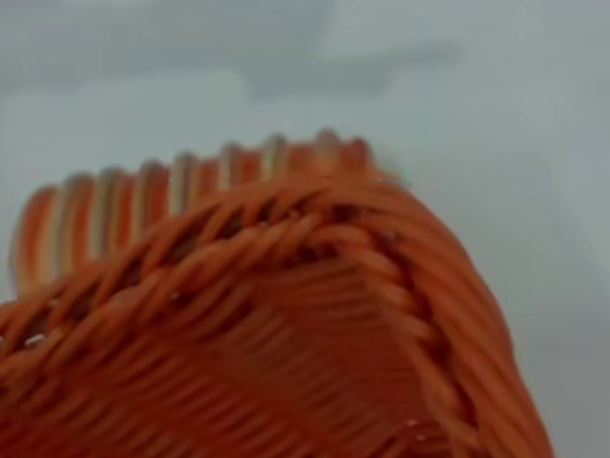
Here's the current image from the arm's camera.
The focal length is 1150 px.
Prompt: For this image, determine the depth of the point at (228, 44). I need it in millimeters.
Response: 515 mm

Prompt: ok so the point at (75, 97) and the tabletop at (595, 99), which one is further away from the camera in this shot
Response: the point at (75, 97)

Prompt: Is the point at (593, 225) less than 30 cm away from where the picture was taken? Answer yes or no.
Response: no

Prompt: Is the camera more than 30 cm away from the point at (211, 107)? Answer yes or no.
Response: yes

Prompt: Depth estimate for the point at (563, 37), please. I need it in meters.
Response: 0.468 m

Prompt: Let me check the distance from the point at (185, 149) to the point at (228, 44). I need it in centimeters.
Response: 6.2 cm

